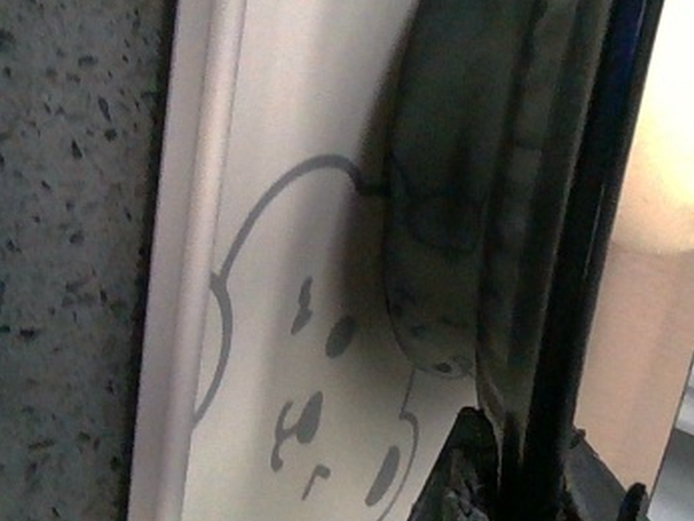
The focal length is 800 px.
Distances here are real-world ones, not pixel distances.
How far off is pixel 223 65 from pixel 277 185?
3.1cm

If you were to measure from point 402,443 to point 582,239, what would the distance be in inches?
6.21

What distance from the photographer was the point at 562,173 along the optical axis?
69mm

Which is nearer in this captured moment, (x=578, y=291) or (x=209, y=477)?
(x=578, y=291)

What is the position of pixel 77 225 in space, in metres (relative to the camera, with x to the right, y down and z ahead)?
(-0.034, -0.004, 0.105)

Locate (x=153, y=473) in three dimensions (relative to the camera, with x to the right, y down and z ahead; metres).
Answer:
(-0.029, 0.032, 0.122)

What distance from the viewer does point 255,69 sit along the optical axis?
11.6 centimetres

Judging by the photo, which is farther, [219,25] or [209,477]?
[209,477]

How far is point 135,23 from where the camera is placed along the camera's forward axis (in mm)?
103

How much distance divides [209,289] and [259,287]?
14 mm

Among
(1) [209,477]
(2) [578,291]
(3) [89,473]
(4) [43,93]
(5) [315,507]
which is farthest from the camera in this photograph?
(5) [315,507]

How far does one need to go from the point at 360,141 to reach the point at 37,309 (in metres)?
0.07

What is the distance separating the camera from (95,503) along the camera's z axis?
0.12 metres

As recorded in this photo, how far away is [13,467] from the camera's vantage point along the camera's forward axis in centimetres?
10.8

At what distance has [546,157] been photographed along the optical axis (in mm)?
75

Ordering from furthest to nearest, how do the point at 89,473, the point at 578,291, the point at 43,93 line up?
the point at 89,473
the point at 43,93
the point at 578,291

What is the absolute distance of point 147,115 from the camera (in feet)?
0.36

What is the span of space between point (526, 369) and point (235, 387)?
7.3 cm

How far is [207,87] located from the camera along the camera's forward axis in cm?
10.4

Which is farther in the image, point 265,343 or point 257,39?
point 265,343

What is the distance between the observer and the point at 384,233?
0.16 meters

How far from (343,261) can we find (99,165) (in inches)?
2.45

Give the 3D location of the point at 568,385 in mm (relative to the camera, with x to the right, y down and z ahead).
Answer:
(21, 12, 73)
